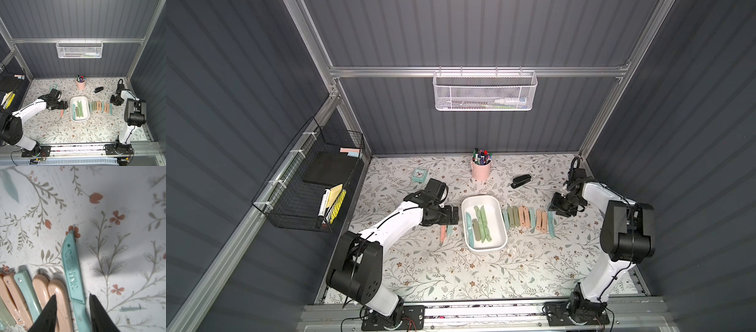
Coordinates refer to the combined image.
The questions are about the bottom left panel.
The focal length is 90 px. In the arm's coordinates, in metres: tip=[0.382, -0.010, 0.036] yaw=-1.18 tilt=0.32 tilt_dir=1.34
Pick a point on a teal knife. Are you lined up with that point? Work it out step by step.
Teal knife: pixel (72, 269)
Spot straight below the gripper: (79, 286)
Offset right in the image ~ -0.010 m
Offset up in the image ~ 0.020 m
Image right, in the arm's axes = (cos(yaw), sin(yaw)) = (cos(-1.18), sin(-1.18)) = (0.381, -0.925)
Image up, in the arm's axes = (-sin(yaw), cos(yaw)) = (0.925, 0.381)
Move = offset right * image right + offset up * image up = -0.010 * (0.381, -0.925) + 0.020 * (0.925, 0.381) = (0.015, 0.017) m
Target = tip + move = (0.382, -0.010) + (0.015, 0.017) = (0.397, 0.007) m
Distance to move = sqrt(0.015**2 + 0.017**2) = 0.023 m
Lined up (within 0.02 m)? 0.023 >= 0.02, so no
